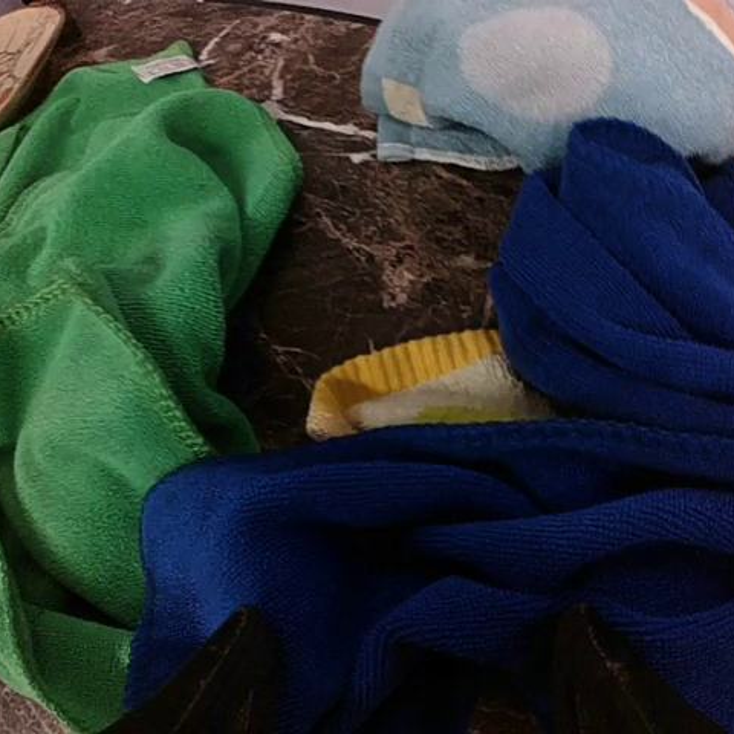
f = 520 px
Question: If the camera had to face away from the green towel at x=104, y=233, which way would it rotate, left or right?
Answer: right

Question: In normalised coordinates running from -1 at the left edge to +1 at the right edge, is the green towel at x=104, y=233's horizontal coordinate negative or positive?
Answer: negative

Question: In normalised coordinates running from -1 at the right edge to +1 at the left edge, is the light blue towel at x=483, y=84's horizontal coordinate negative or positive?
Answer: negative

